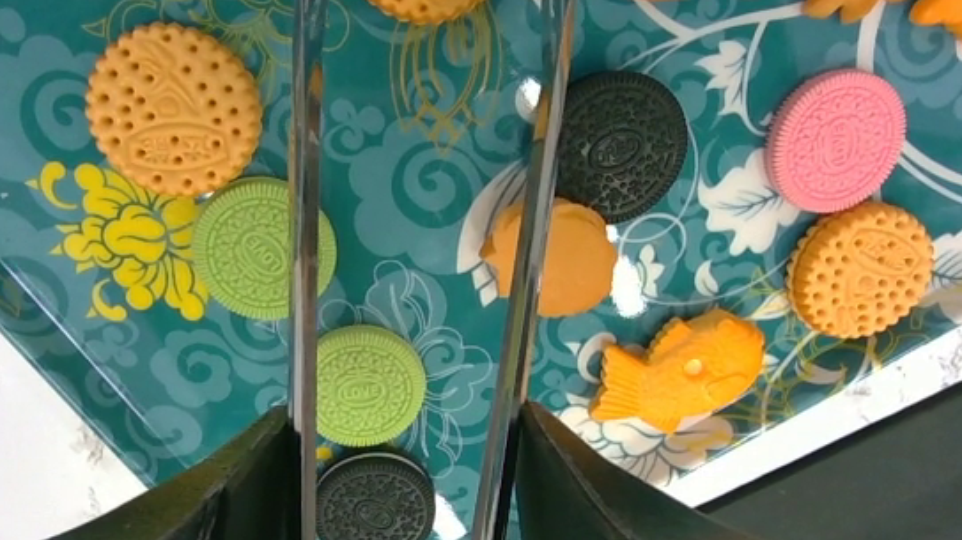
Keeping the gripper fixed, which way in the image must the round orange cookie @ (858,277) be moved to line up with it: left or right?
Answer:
left
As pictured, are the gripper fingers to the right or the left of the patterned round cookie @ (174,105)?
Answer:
right
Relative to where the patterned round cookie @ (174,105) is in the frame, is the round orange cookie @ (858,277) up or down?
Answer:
down
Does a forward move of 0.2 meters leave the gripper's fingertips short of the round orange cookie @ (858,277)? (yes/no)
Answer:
no
